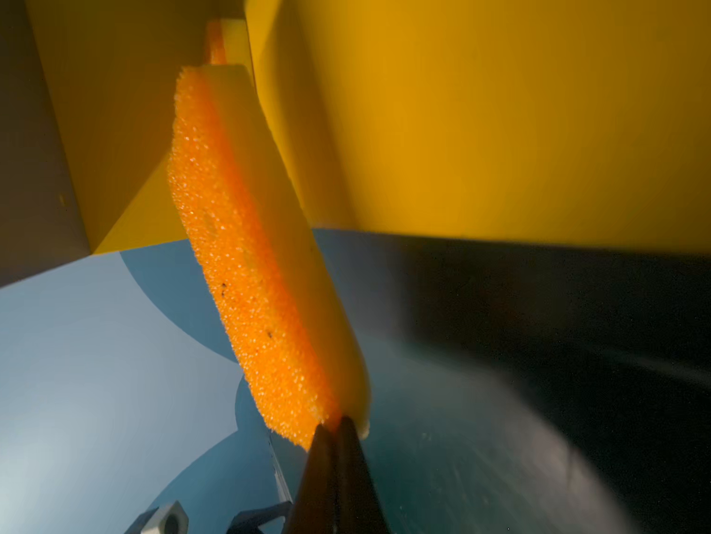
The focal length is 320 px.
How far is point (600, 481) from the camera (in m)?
0.063
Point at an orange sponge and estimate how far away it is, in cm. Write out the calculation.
Position in the image: (257, 254)
Endpoints: (183, 70), (327, 427)
Size in pixels = sqrt((327 - 183)^2 + (427 - 70)^2) = 385 px
True size: about 11.0 cm
Depth = focal length * true size / size in pixels = 320 * 11.0 / 385 = 9.1 cm
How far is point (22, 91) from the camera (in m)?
0.171
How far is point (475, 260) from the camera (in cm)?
8.0
